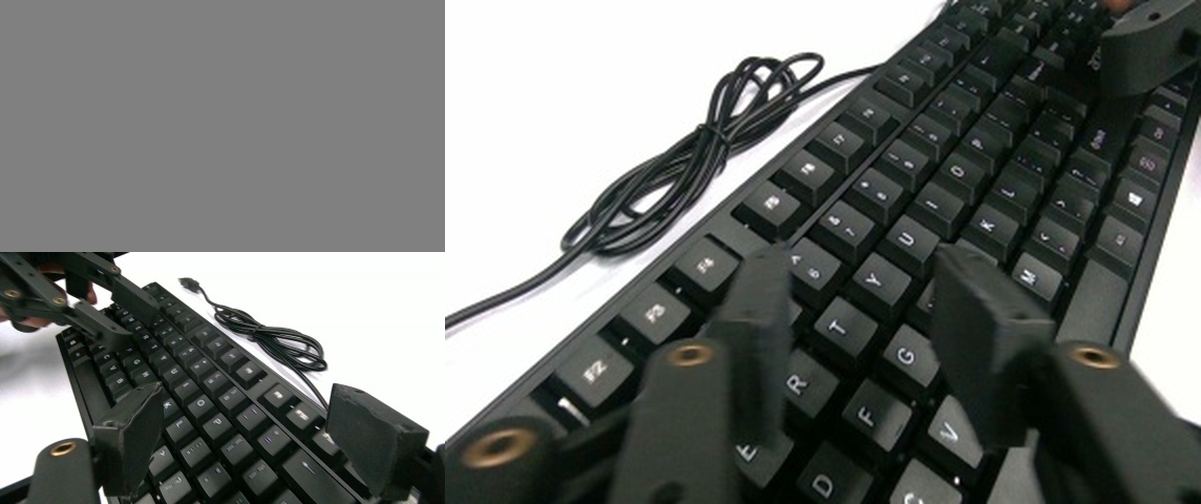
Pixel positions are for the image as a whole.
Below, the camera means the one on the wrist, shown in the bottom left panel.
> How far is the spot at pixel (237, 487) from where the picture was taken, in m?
Approx. 0.116 metres.
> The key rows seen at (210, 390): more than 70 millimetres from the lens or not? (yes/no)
Yes.
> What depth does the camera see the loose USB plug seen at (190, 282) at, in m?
Approx. 0.278 metres.
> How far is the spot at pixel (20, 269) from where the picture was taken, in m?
Approx. 0.147 metres.
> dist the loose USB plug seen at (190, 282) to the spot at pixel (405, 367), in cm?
Approx. 23.4 centimetres.
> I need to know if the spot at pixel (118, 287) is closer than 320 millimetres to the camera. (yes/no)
Yes.
